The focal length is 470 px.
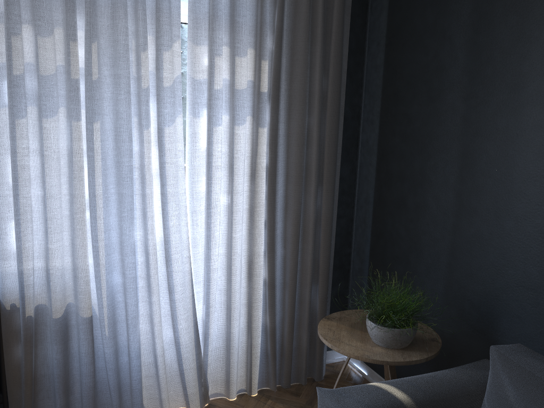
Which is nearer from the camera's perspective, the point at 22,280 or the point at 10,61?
the point at 10,61

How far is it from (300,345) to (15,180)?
1.83 meters

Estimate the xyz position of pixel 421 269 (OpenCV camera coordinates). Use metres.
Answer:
(0.81, 0.32, 2.57)

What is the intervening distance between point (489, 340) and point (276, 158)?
1388 mm

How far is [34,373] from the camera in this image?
233 centimetres

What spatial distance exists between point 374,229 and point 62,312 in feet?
6.00

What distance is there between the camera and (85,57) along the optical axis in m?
2.14

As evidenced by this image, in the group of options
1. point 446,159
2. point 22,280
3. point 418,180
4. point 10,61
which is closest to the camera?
point 10,61

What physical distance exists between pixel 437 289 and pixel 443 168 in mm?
632

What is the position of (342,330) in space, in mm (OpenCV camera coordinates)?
(350, 588, 2325)

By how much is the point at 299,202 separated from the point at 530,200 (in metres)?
1.19

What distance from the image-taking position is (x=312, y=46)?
261 cm

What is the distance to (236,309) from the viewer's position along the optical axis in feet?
8.76

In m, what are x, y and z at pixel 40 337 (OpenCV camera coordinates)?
(-1.14, 0.62, 2.32)

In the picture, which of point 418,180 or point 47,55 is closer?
point 47,55

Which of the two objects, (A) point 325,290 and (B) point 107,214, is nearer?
(B) point 107,214

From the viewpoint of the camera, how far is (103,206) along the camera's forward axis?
229cm

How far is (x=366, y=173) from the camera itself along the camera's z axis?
9.86ft

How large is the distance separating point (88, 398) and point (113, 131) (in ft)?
4.45

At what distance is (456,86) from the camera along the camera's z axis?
90.4 inches

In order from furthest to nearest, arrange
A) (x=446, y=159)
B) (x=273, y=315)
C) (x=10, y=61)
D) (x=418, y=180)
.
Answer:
(x=273, y=315)
(x=418, y=180)
(x=446, y=159)
(x=10, y=61)

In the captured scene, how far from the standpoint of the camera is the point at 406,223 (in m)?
2.67

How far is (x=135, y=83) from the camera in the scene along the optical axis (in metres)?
2.27
